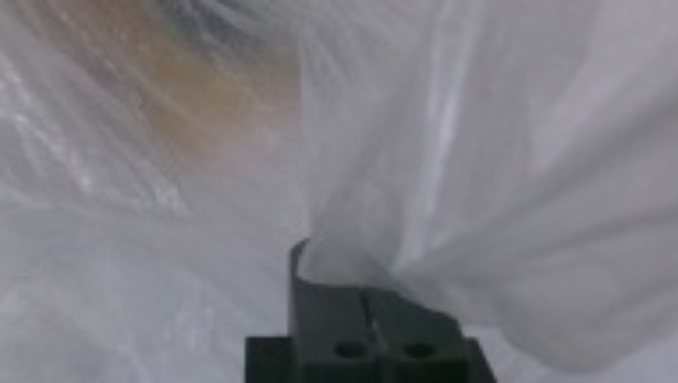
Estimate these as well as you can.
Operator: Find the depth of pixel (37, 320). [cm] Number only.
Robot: 16.8
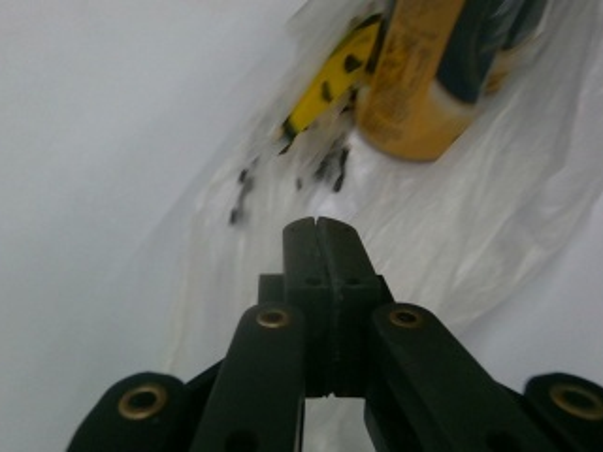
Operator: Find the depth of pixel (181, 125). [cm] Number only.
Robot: 22.7
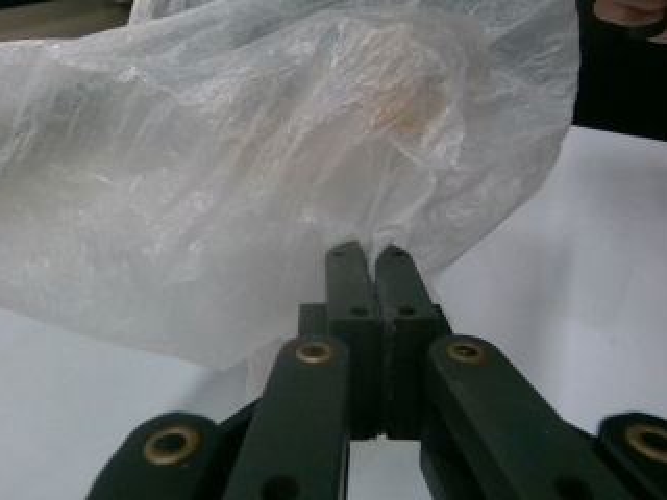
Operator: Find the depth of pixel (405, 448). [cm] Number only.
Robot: 23.0
